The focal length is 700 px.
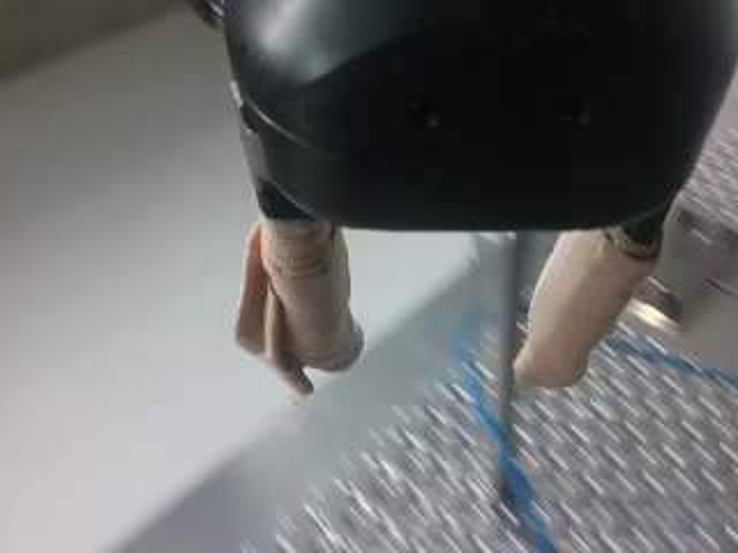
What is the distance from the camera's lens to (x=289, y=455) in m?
0.353

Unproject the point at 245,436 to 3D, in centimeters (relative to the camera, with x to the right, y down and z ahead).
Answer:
(-6.4, 8.3, 36.4)

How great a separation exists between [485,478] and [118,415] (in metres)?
0.197

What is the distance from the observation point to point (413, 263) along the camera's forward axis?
0.457 metres

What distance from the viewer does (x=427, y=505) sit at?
0.326 metres

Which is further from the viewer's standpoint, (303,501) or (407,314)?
(407,314)

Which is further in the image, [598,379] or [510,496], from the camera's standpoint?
[598,379]

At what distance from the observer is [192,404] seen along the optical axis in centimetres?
38.4

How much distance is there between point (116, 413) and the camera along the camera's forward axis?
0.382 metres

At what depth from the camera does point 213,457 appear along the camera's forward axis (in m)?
0.356

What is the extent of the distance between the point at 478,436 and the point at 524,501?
41 millimetres

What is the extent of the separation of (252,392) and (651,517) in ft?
0.694

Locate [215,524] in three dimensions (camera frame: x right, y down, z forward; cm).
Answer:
(-7.1, 11.6, 32.8)

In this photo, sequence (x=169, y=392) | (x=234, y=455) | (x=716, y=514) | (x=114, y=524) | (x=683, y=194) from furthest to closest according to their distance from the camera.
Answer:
(x=683, y=194) > (x=169, y=392) > (x=234, y=455) > (x=114, y=524) > (x=716, y=514)

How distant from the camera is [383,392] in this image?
378 millimetres

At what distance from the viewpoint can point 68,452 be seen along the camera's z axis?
366 mm

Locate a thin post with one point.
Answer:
[508, 346]

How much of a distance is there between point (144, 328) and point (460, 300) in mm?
192
